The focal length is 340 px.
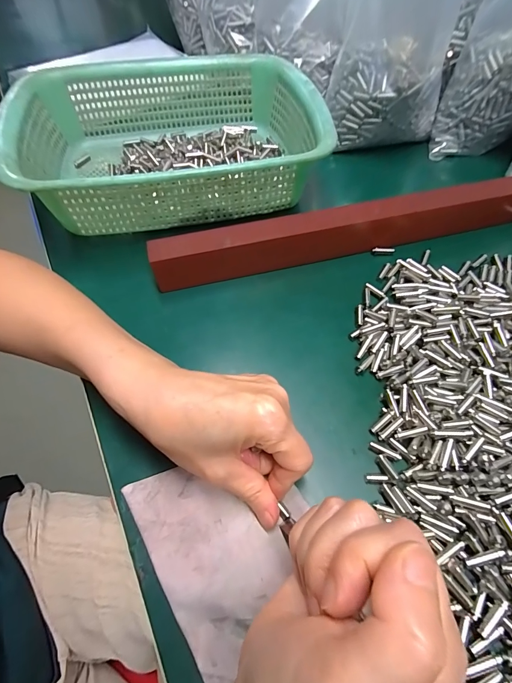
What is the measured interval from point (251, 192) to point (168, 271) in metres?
0.115

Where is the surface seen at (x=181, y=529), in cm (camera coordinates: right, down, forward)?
(-4.4, 11.3, 20.0)

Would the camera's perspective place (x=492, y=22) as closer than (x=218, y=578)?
No

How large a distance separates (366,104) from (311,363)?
0.317 m

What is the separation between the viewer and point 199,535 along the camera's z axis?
198 mm

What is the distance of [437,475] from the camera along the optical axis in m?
0.204

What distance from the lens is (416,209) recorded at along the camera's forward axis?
12.17 inches

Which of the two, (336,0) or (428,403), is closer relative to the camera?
(428,403)

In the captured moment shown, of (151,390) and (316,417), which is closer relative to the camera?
(151,390)

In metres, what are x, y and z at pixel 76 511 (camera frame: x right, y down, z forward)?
(-0.190, 0.181, 0.358)

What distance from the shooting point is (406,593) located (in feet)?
0.302

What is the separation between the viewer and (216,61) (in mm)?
407

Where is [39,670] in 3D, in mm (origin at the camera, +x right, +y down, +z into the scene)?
(-167, 256, 259)

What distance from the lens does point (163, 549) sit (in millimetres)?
194

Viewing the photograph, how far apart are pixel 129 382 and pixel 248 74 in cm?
41.2

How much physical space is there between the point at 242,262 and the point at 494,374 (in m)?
0.217

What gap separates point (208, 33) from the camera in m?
0.515

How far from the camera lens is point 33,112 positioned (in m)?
0.359

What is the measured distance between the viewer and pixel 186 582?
0.183m

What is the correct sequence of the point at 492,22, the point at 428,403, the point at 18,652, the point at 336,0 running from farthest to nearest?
the point at 336,0, the point at 492,22, the point at 18,652, the point at 428,403

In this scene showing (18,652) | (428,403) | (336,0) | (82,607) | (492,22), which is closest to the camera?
(428,403)

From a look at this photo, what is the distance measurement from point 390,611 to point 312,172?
0.476 metres

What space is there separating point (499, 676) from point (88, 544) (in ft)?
1.085
